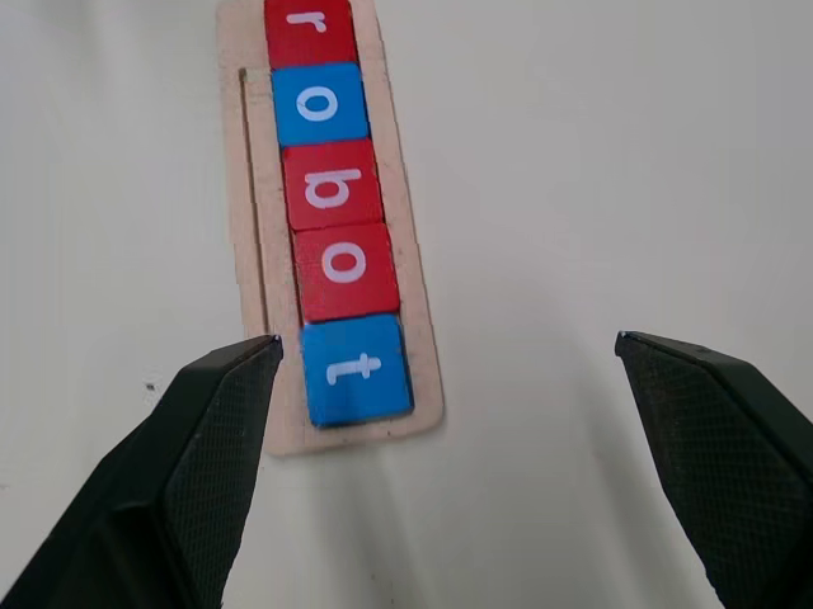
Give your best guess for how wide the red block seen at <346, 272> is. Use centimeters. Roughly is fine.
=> 3 centimeters
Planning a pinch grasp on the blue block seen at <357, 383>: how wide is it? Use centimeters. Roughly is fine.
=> 3 centimeters
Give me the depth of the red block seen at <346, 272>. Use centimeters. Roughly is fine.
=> 15 centimeters
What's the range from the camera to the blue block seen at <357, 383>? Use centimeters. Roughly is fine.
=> 14 centimeters
